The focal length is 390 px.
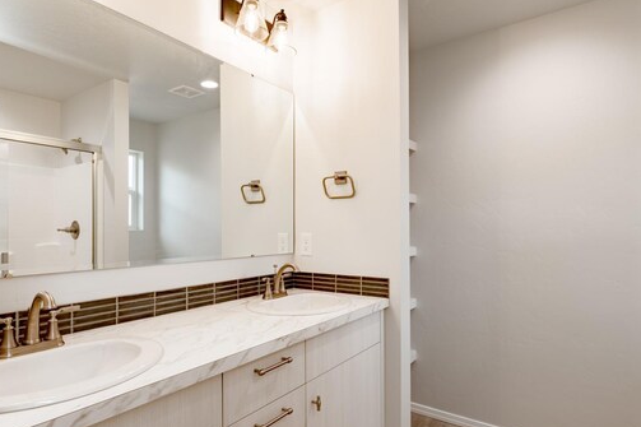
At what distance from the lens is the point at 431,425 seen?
7.80 ft

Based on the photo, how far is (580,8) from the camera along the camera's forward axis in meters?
2.14

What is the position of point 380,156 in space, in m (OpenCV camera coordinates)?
(0.28, -0.27, 1.87)

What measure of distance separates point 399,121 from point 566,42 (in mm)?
1114

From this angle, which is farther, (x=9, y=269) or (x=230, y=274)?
(x=230, y=274)

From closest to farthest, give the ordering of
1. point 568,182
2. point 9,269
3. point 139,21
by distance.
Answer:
point 9,269 → point 139,21 → point 568,182

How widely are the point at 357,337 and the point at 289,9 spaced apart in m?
1.72

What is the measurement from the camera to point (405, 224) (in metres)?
1.86

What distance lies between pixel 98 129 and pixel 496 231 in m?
2.09

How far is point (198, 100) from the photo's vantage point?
169 centimetres

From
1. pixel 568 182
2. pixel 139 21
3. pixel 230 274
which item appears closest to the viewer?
pixel 139 21

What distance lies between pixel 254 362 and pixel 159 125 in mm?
1002

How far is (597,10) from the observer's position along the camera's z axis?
2.10 m

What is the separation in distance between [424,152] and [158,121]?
1670mm

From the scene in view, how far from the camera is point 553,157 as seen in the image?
217 cm

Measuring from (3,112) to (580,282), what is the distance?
8.44 feet

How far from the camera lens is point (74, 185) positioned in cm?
124

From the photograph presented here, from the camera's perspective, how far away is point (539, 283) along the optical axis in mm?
2189

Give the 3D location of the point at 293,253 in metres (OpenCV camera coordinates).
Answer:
(-0.16, 0.22, 2.17)

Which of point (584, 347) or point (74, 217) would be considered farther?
point (584, 347)

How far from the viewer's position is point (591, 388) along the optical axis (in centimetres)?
204

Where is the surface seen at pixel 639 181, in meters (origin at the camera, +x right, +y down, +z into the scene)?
(1.53, -0.15, 1.97)

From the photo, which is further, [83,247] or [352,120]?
[352,120]
